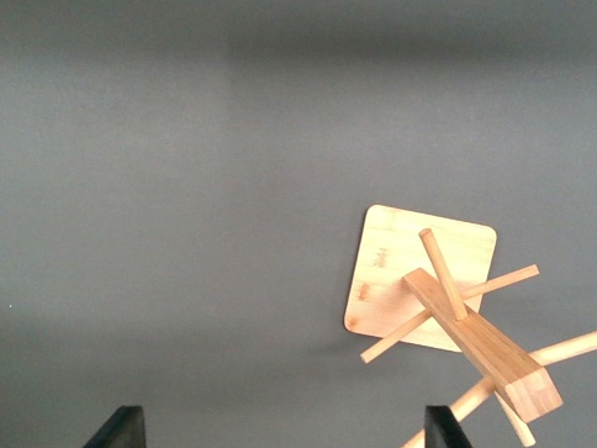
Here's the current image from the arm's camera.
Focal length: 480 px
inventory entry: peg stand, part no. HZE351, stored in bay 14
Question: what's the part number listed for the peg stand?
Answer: the part number listed is HZE351.

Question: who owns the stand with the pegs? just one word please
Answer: unknown

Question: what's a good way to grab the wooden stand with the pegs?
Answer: grip the thick central post

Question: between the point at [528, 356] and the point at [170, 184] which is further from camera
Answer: the point at [170, 184]

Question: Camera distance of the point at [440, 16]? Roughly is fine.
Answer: 23 inches

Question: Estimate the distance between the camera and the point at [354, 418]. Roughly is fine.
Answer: 24 inches

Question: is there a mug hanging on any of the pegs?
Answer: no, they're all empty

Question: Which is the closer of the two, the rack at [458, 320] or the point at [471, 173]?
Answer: the rack at [458, 320]

